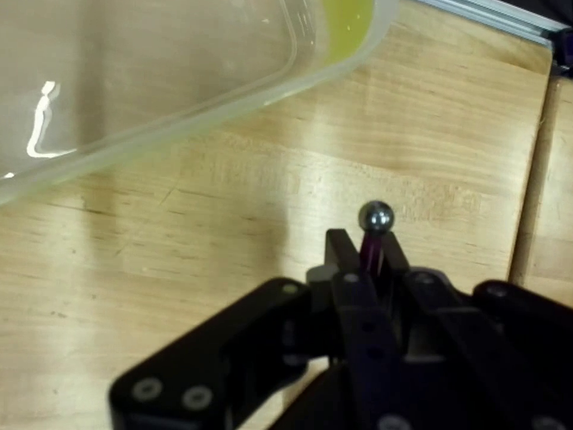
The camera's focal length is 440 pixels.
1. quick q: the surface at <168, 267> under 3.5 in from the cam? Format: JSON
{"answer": false}
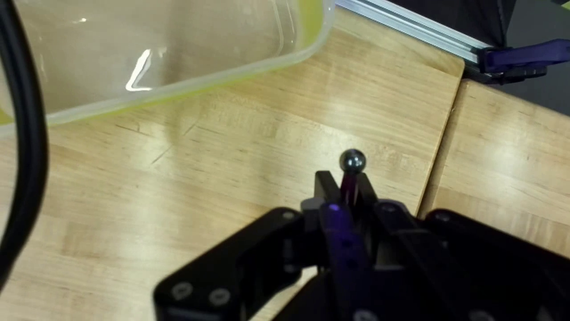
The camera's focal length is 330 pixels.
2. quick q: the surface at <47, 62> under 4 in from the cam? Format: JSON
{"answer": false}
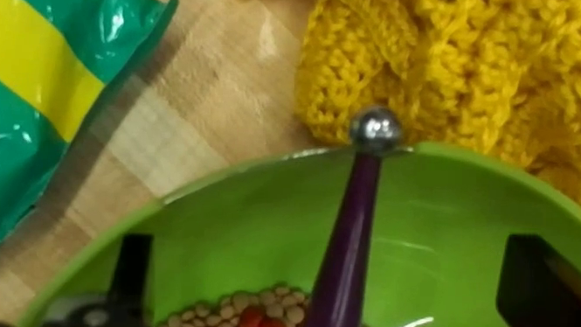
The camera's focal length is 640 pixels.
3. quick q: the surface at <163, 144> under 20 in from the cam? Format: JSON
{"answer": true}
